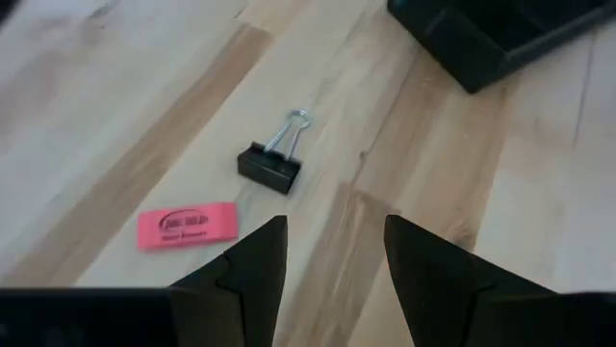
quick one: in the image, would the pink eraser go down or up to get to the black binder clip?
up

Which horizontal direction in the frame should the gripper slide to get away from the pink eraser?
right

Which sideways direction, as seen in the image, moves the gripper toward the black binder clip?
left

